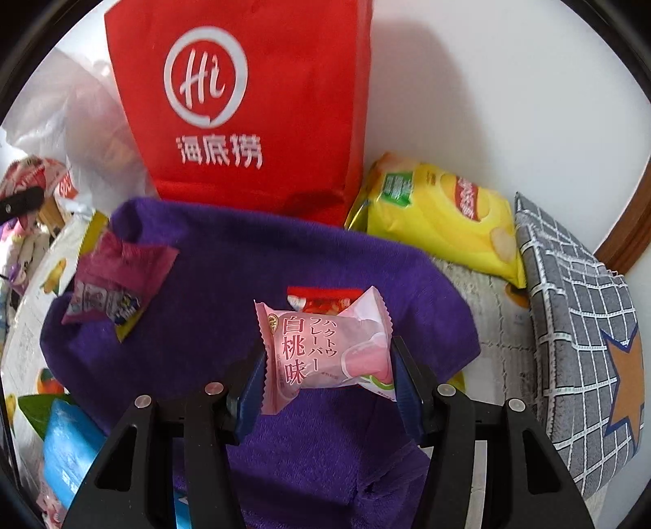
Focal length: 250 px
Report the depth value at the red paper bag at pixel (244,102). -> About 13.1 cm.
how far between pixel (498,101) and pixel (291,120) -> They're about 22.8 cm apart.
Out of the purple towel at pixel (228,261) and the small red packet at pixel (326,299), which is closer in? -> The closer one is the small red packet.
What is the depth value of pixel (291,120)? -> Looks like 13.8 cm.
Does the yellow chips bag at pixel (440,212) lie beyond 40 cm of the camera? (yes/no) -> no
